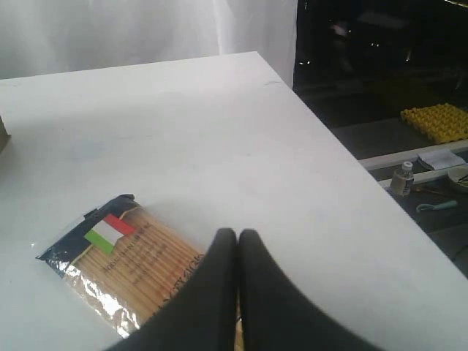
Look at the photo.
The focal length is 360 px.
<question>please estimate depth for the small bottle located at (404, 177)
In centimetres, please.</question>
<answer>102.2</answer>
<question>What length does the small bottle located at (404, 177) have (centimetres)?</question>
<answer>9.6</answer>
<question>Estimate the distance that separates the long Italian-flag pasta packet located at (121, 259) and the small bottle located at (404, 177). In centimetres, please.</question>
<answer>92.3</answer>
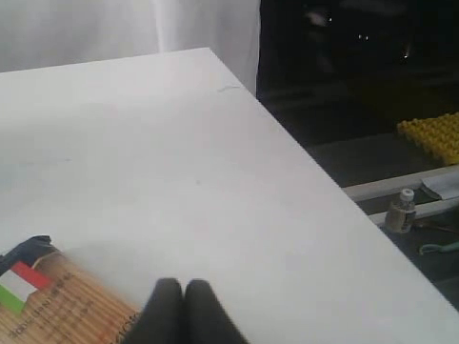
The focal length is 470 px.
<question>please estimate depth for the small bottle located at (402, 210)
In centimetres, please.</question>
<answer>101.8</answer>
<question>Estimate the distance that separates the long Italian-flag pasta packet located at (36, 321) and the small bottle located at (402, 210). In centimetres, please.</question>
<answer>92.0</answer>
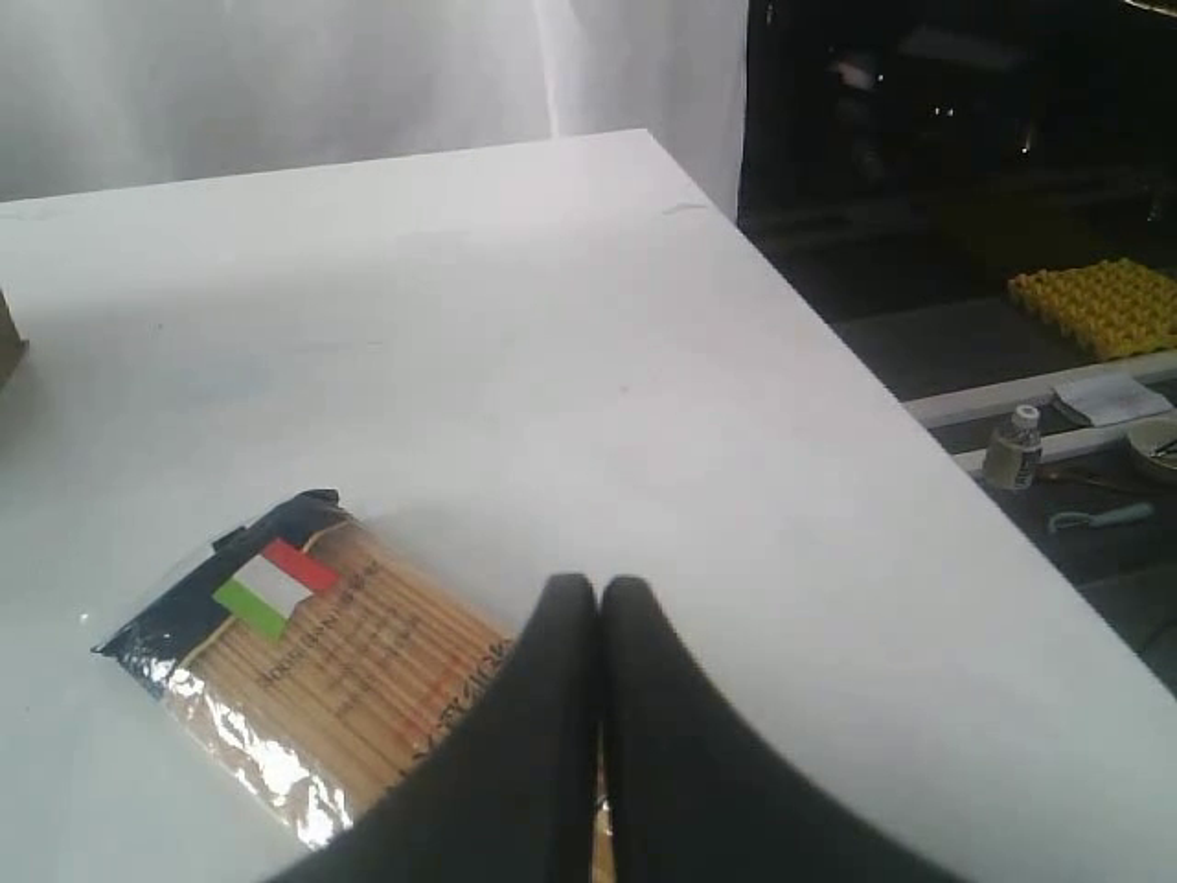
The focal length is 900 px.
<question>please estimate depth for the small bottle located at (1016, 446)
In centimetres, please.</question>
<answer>101.8</answer>
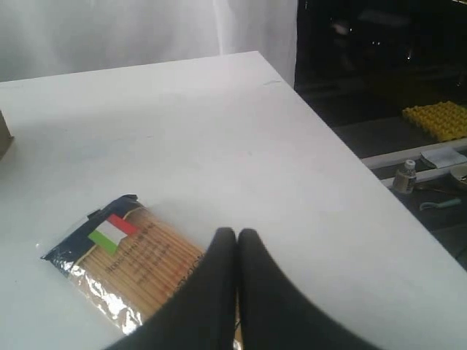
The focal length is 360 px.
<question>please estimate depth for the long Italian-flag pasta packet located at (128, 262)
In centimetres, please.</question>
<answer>29.8</answer>
